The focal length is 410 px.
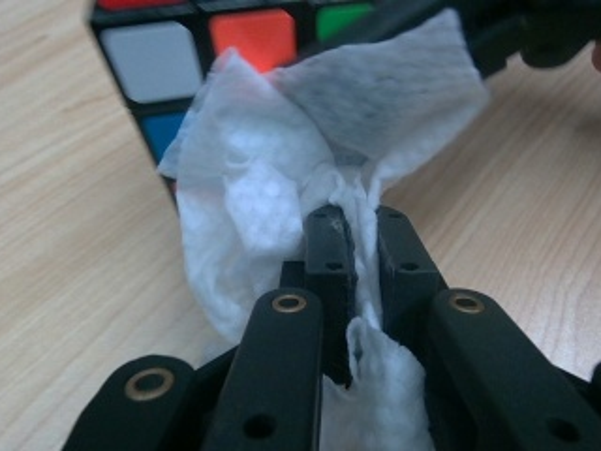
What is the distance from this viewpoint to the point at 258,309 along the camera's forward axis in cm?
7.0

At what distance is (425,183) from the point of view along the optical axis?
0.162m

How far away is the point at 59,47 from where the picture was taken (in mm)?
213

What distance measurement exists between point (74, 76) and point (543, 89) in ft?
0.740

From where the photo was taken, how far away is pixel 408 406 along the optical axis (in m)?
0.070

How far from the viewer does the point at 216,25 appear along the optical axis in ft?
0.237

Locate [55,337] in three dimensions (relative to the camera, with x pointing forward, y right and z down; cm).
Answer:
(13.7, -8.1, 3.7)

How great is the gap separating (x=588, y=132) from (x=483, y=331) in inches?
6.21

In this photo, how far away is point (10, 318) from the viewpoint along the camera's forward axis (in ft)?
0.462

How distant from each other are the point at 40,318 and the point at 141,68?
10.7cm

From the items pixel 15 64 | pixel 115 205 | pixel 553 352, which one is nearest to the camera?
pixel 553 352

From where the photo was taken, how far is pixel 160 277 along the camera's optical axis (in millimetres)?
146

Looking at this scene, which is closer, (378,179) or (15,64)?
(378,179)

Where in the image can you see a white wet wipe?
(293,170)

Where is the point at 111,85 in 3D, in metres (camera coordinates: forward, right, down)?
(0.198, -0.090, -0.067)

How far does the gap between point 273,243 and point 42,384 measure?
0.095 meters

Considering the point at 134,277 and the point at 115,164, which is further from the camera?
the point at 115,164

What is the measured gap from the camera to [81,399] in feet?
0.416
